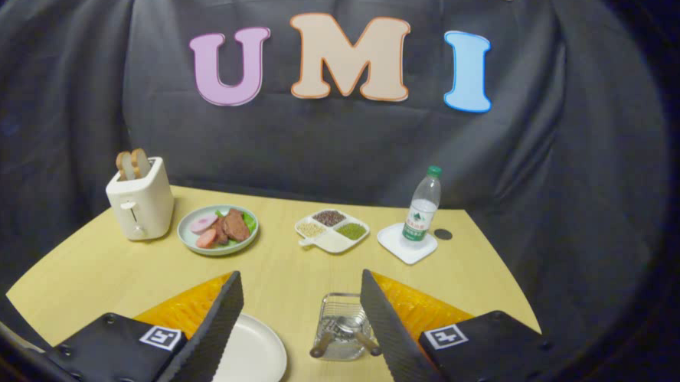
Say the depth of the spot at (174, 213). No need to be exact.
The camera is 24 in from the spot at (174, 213).
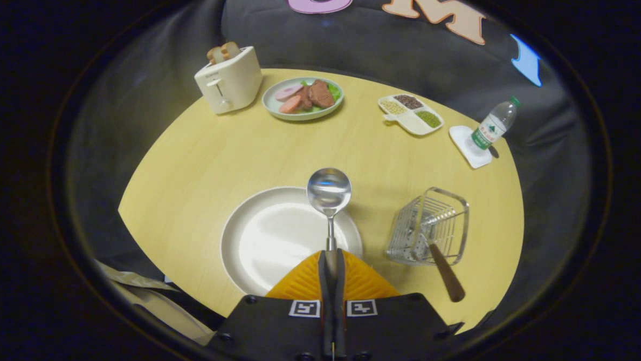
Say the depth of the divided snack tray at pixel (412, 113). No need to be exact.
The camera is 15 in from the divided snack tray at pixel (412, 113).
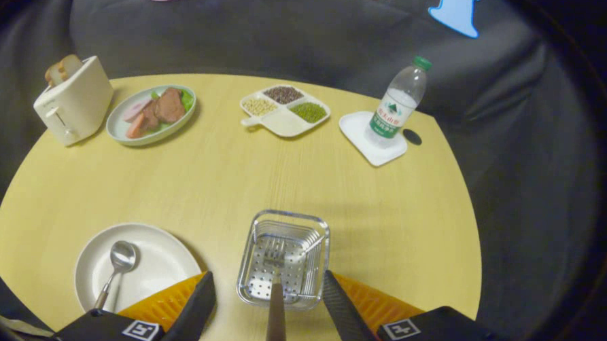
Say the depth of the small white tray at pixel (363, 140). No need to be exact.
The camera is 17 in from the small white tray at pixel (363, 140).
